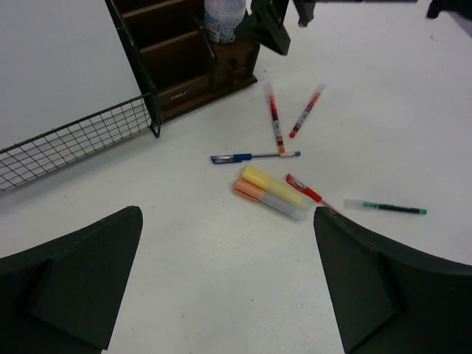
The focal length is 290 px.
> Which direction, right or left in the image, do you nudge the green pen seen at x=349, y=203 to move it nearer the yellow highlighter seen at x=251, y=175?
left
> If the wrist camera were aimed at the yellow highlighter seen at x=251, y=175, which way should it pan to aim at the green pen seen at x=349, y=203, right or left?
right
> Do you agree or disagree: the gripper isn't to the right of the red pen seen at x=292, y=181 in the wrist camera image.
agree
